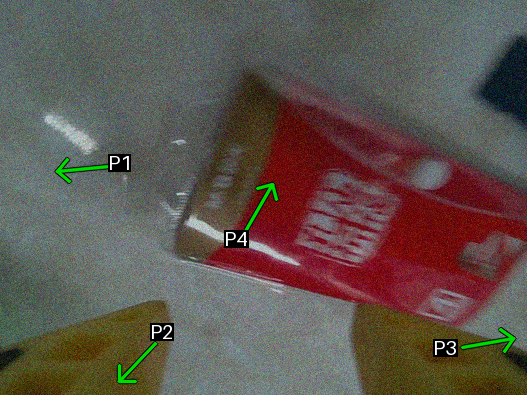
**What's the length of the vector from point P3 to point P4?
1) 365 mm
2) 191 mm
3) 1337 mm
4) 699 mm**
2

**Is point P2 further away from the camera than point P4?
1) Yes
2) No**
2

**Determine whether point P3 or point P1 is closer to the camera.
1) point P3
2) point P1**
2

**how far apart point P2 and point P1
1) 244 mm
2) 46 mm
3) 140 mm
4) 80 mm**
4

